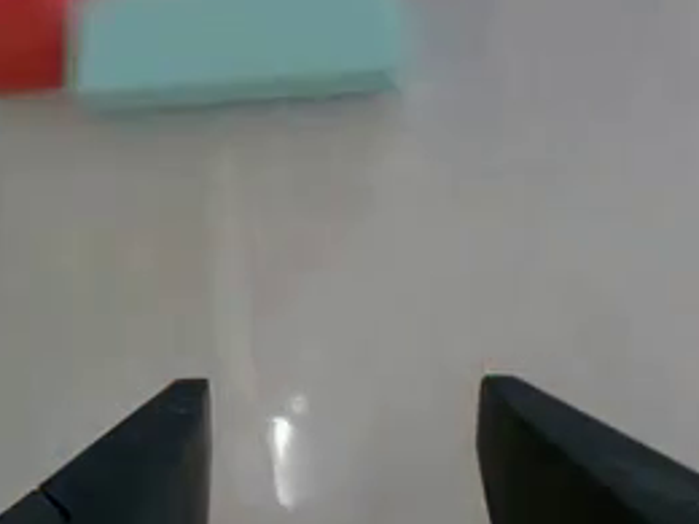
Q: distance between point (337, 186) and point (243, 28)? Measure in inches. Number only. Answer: 2.0
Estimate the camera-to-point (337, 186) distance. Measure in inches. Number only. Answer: 9.4
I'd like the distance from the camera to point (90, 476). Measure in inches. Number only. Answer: 3.0
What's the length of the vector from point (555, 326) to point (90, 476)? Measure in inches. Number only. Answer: 6.6
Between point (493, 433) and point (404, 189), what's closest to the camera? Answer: point (493, 433)
